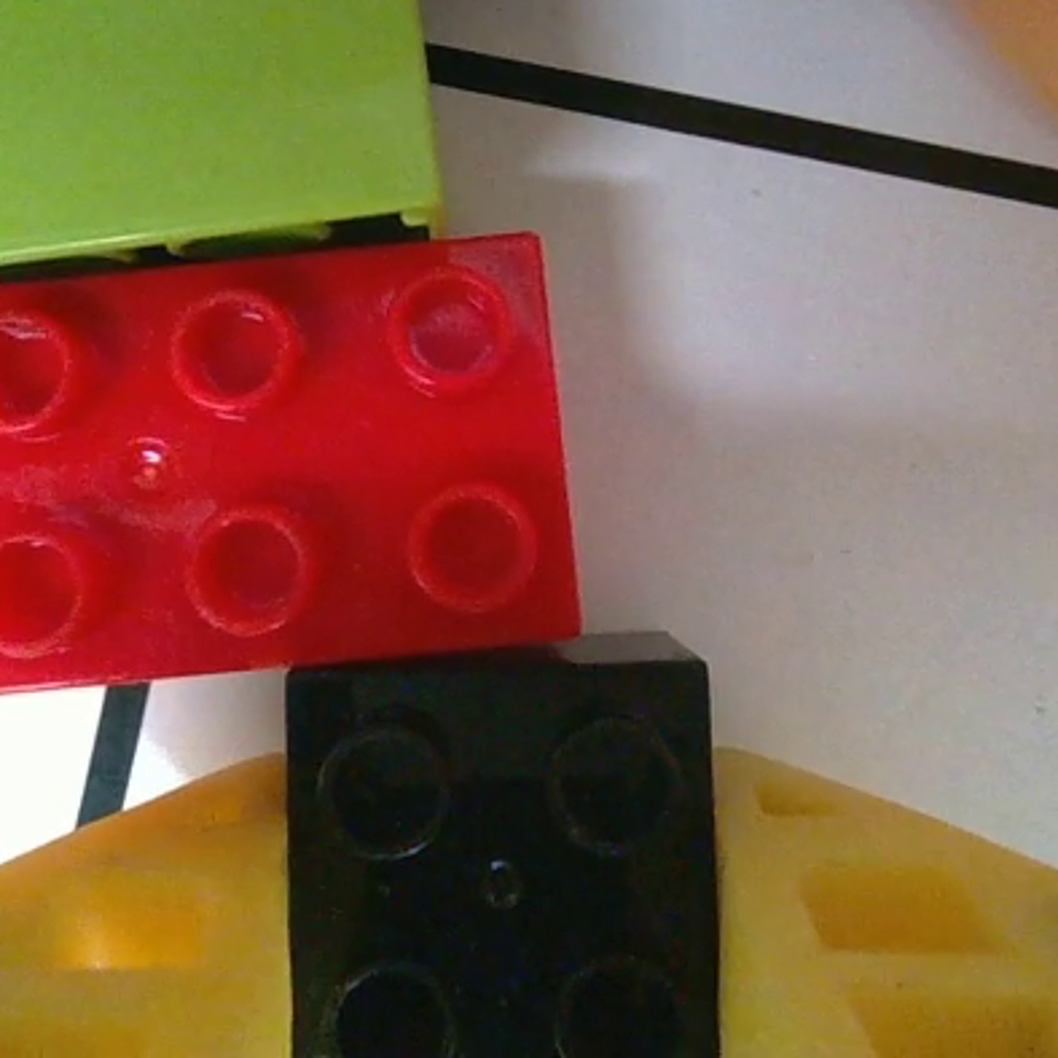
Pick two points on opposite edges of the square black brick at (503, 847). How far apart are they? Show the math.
Physical span ≈ 2.9 cm
Edges: (292, 851), (713, 845)
Apparent span = √((713 - 292)² + (851 - 845)²) = 421 px
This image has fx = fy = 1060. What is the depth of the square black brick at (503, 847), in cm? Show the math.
Depth = focal length · physical span / apparent span = 1060 · 2.9 / 421 = 7.3 cm
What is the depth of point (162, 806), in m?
0.079
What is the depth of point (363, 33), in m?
0.070
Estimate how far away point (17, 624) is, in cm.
7.8
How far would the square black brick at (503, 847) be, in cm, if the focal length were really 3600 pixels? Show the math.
Depth = focal length · physical span / apparent span = 3600 · 2.9 / 421 = 24.8 cm
